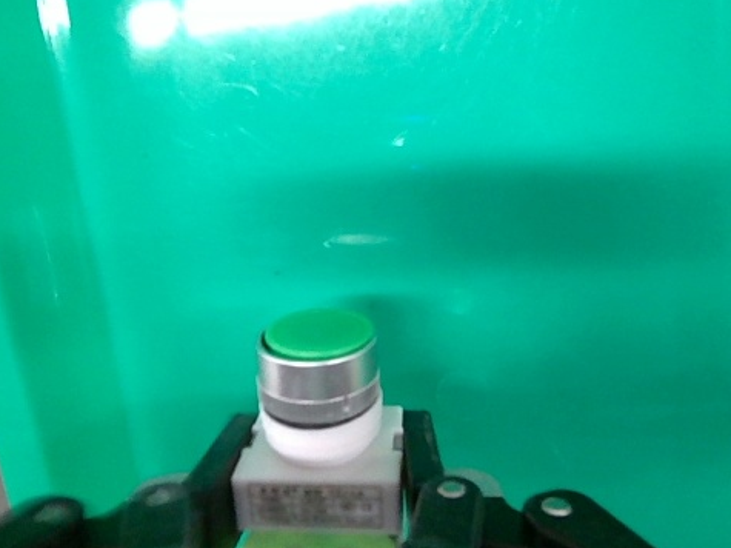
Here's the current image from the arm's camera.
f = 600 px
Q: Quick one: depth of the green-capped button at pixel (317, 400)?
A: 12.9cm.
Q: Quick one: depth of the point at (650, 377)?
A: 17.2cm.
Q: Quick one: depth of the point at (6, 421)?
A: 16.8cm.
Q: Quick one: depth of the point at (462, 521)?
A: 10.8cm.
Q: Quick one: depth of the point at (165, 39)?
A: 16.0cm.
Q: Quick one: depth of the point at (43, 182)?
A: 16.6cm.
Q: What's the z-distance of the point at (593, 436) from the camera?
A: 18.0cm.
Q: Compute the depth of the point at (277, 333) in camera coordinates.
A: 13.9cm.
